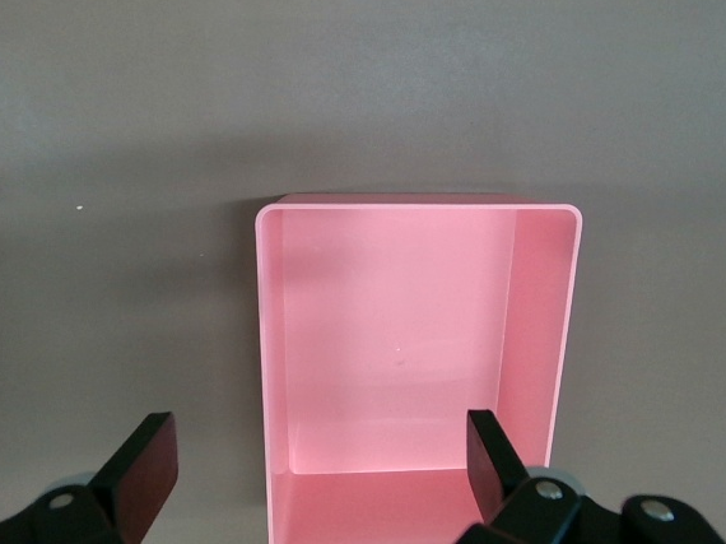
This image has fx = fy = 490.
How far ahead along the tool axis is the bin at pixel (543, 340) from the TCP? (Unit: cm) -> about 24.7 centimetres
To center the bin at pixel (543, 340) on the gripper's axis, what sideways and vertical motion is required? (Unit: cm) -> 17.3 centimetres right; 5.5 centimetres down
